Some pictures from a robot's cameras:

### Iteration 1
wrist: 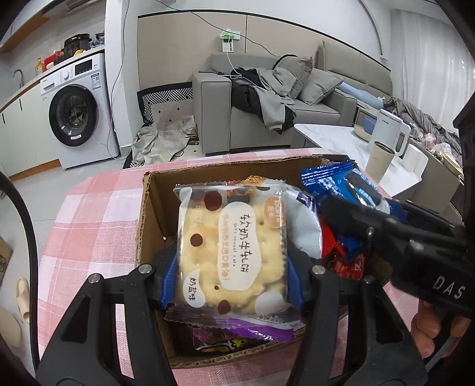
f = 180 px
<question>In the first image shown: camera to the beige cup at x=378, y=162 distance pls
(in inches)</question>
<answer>19.3</answer>

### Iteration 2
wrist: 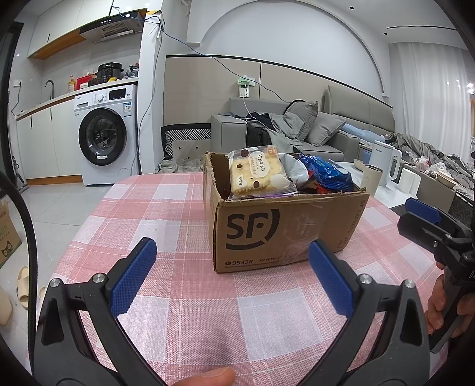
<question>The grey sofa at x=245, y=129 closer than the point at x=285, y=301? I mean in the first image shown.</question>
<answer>No.</answer>
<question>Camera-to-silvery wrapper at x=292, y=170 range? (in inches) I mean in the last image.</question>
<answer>9.5</answer>
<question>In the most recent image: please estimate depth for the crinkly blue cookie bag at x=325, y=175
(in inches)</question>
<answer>8.8</answer>
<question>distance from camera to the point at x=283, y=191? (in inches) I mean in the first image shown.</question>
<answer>4.4</answer>
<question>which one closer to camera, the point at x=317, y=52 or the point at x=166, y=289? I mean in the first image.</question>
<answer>point at x=166, y=289</answer>
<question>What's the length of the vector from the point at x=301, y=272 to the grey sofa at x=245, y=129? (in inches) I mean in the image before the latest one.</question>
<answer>50.3</answer>
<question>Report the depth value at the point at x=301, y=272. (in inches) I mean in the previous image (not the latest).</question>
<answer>2.9</answer>
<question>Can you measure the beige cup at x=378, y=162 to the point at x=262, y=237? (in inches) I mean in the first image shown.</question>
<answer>25.5</answer>
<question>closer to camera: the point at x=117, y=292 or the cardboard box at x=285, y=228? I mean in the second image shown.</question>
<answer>point at x=117, y=292</answer>
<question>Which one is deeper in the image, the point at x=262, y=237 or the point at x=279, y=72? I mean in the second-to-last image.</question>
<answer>point at x=279, y=72</answer>
